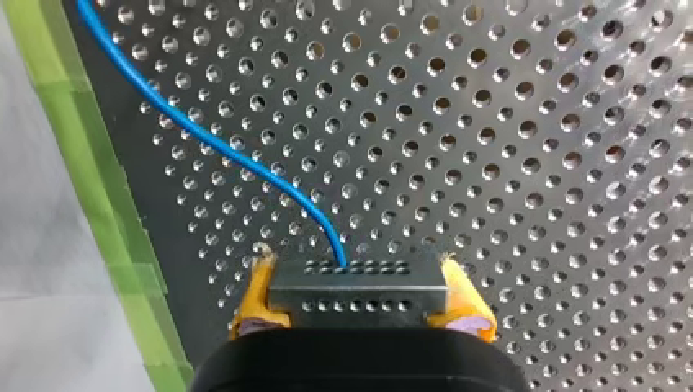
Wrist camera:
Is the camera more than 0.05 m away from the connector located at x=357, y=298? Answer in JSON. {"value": true}
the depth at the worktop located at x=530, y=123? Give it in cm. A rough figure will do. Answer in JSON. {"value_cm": 26}
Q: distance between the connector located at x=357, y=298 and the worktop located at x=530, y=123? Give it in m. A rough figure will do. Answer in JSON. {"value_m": 0.19}
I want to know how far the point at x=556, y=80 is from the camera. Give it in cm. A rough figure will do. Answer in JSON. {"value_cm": 24}
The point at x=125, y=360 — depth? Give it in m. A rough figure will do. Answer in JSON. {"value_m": 0.40}
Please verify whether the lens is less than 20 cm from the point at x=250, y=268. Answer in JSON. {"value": false}
